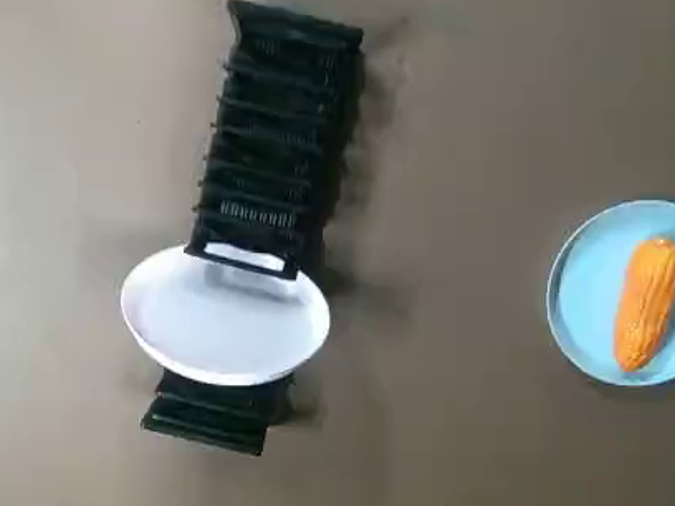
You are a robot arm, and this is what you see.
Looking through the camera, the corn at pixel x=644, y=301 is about 62.2 cm away.
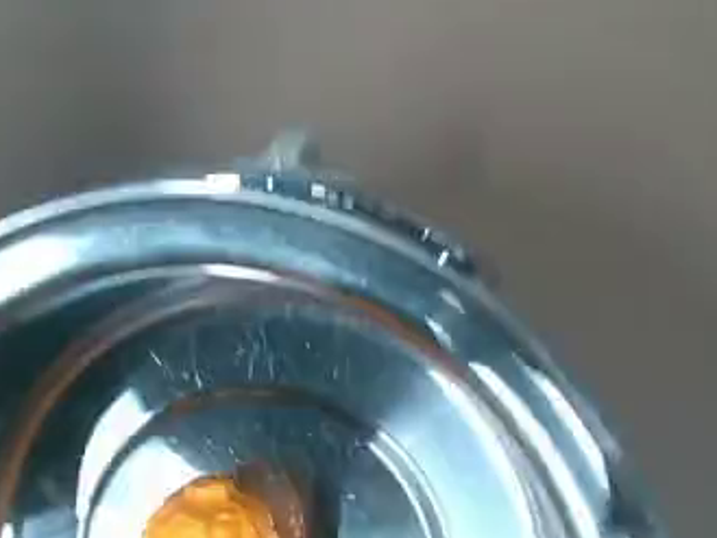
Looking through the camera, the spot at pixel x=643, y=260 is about 31.8 cm away.
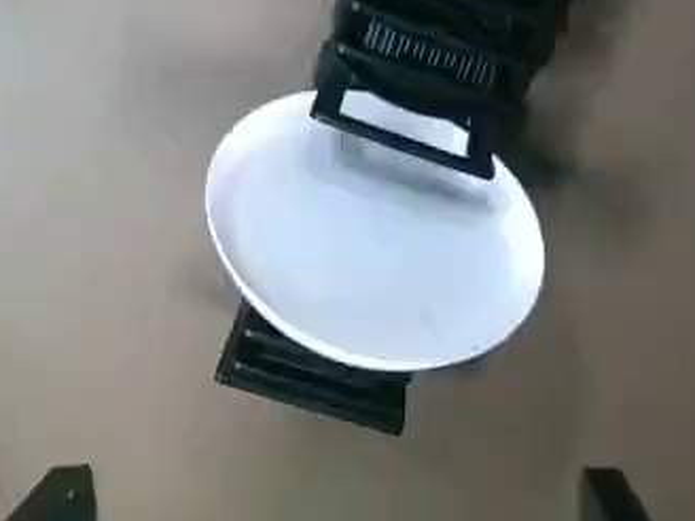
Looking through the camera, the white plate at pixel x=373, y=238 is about 45.3 cm away.
